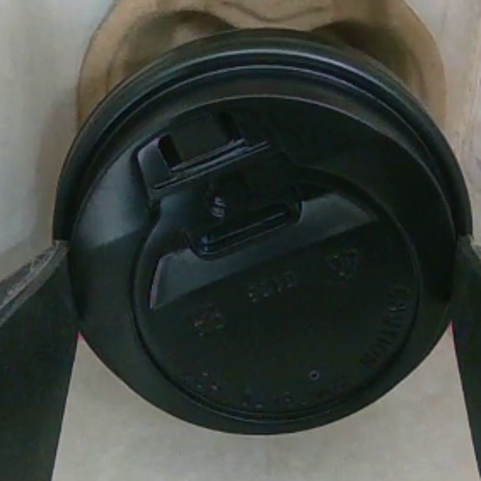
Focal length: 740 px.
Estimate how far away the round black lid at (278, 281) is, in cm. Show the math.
Actual size ≈ 8.3 cm
Endpoints: (212, 38), (318, 423)
Size in pixels = √((318 − 212)² + (423 − 38)²) = 399 px
Depth = focal length × actual size ÷ size in pixels = 740 × 8.3 ÷ 399 = 15.4 cm
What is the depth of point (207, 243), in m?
0.142
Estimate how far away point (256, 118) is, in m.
0.136
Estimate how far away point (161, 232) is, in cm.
14.0
